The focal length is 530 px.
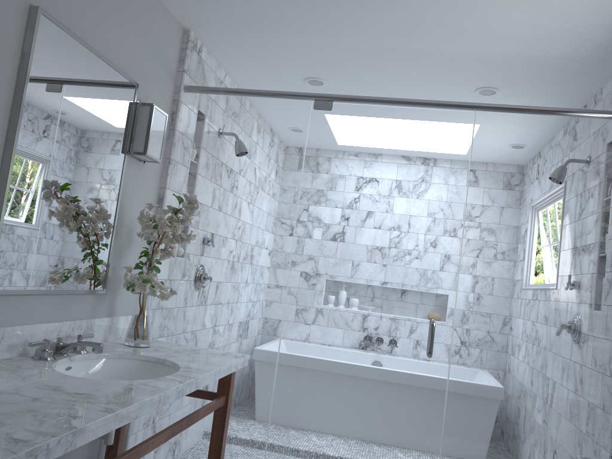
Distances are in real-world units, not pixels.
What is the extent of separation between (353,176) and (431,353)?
5.37 metres

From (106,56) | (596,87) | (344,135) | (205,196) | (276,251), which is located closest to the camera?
(106,56)

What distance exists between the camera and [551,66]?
2.79 metres

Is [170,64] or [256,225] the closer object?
[170,64]

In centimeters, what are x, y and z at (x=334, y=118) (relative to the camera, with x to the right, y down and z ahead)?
(41, -160, 767)

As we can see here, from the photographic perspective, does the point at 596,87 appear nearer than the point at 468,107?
No

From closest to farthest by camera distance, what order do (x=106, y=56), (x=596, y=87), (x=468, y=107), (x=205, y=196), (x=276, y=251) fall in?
(x=106, y=56), (x=468, y=107), (x=596, y=87), (x=205, y=196), (x=276, y=251)

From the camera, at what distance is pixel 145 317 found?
2422mm

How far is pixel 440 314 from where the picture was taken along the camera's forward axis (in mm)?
6618

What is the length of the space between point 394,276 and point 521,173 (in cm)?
249

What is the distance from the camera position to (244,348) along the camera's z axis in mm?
6309

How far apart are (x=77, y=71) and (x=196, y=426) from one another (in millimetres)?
4262

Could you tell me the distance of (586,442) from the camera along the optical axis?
14.8 feet

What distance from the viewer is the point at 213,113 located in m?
6.93

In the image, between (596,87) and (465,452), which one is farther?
(465,452)

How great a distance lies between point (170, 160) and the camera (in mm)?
2844

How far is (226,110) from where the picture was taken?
280 inches

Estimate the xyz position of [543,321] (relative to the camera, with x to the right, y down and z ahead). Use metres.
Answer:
(2.54, 0.99, 5.67)

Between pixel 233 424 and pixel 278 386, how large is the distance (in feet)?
1.96

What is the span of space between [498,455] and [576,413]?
3.90 ft

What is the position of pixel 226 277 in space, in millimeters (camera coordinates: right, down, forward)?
(-925, 558, 6144)

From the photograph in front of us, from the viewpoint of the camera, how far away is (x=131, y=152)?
2487 mm

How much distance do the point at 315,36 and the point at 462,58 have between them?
0.79 m
